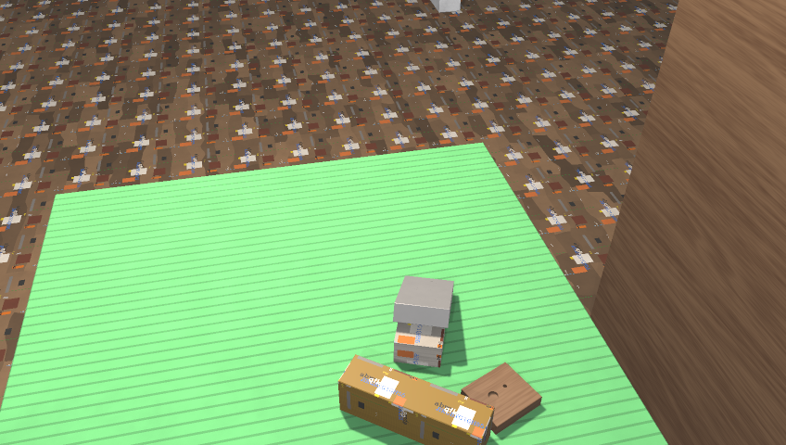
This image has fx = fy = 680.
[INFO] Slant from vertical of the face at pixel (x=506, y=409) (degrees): 90°
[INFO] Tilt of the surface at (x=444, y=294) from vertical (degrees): 64°
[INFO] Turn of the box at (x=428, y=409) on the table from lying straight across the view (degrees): 25°
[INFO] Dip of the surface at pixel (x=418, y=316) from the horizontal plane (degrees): 64°
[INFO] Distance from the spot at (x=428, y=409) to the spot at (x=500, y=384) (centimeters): 12 cm
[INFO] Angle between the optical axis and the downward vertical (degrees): 51°
